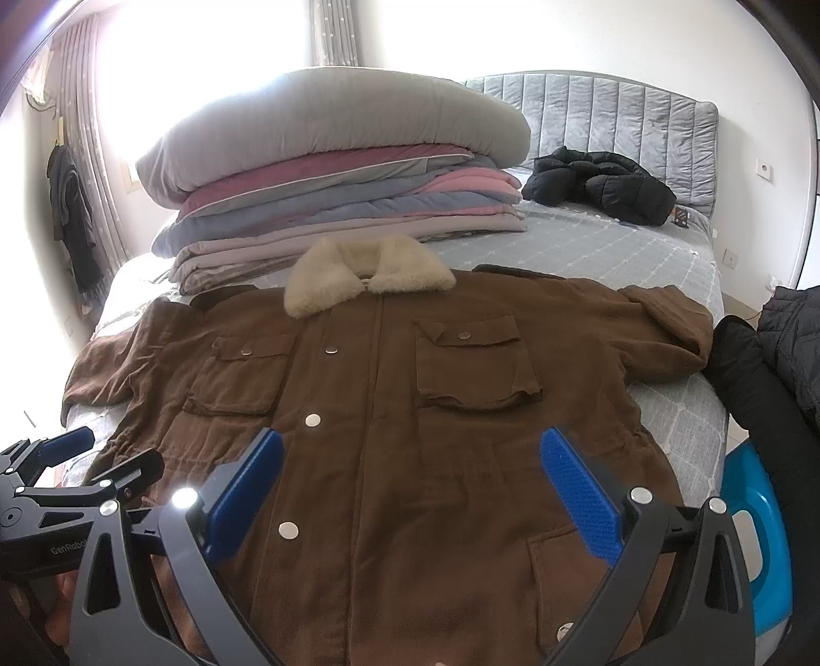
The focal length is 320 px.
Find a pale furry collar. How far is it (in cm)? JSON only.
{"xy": [326, 278], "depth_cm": 48.7}
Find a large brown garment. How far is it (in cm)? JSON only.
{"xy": [436, 544], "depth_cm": 19.9}
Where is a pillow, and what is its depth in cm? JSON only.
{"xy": [320, 109], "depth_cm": 48.0}
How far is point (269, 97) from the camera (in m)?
0.428
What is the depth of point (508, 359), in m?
0.352
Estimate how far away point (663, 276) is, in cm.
49.7
